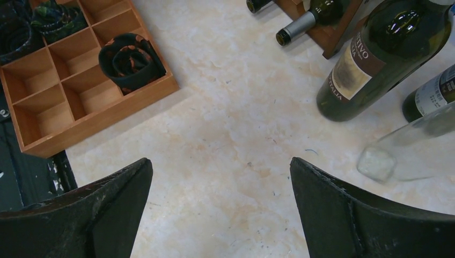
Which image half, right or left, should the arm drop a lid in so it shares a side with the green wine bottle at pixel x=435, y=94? right
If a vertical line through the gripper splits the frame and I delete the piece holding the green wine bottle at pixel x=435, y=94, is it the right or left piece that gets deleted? right
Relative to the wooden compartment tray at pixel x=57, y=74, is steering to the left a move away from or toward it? toward
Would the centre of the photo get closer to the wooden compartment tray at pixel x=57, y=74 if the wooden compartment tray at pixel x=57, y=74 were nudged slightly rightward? yes
